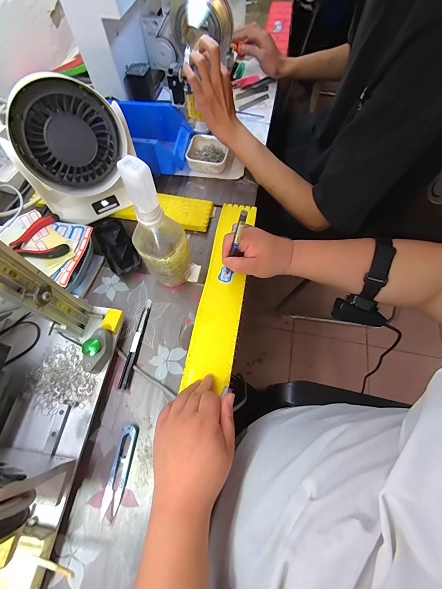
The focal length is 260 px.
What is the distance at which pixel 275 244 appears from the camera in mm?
382

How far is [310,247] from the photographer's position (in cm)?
38.4

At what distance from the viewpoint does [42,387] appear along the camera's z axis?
13.98 inches

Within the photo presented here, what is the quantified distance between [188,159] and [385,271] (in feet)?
1.325

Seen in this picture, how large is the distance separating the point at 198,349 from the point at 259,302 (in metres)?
0.752

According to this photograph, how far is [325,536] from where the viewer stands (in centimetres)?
21.4

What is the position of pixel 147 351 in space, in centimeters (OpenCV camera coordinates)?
(-11.1, 8.6, 39.4)

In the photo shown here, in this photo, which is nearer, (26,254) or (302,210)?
(26,254)

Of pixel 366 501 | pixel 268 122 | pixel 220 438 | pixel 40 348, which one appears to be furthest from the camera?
pixel 268 122

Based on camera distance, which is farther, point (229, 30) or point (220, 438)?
point (229, 30)

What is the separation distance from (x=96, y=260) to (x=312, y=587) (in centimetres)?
47.9

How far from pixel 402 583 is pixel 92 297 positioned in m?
0.467

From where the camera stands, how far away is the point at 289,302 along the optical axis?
110.1 centimetres

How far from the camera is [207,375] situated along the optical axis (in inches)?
14.46

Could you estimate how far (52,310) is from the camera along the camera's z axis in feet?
1.041

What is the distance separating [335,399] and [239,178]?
1.436 ft

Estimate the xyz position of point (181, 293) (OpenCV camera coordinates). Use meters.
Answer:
(-0.066, -0.002, 0.434)

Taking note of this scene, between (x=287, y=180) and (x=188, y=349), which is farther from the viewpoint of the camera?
(x=287, y=180)

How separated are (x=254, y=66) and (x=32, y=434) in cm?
90.7

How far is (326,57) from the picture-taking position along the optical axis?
1.990 ft

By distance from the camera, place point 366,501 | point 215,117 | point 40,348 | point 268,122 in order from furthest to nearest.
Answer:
point 268,122, point 215,117, point 40,348, point 366,501

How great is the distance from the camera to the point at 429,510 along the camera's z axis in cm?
18.9

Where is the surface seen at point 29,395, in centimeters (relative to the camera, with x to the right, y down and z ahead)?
(-26.0, 13.7, 35.2)
